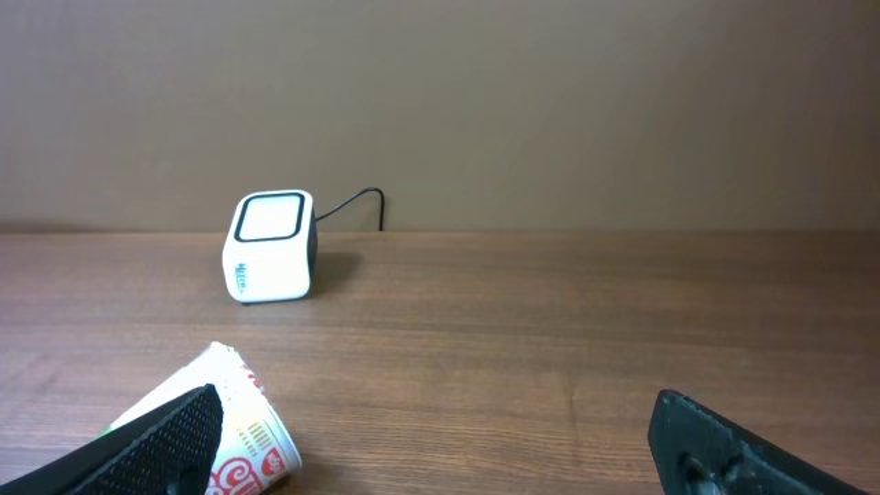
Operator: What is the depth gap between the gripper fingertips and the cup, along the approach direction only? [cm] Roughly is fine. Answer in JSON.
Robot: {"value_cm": 10}
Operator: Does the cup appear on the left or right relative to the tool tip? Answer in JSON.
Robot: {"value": "left"}
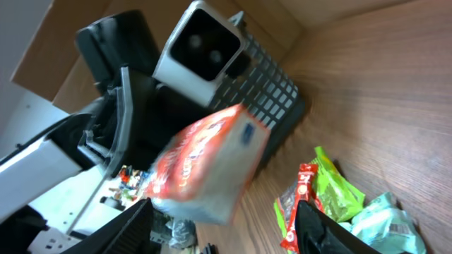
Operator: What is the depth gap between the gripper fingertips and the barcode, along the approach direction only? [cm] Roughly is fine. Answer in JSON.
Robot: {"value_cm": 12}
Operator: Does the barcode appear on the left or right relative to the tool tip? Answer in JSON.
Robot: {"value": "right"}
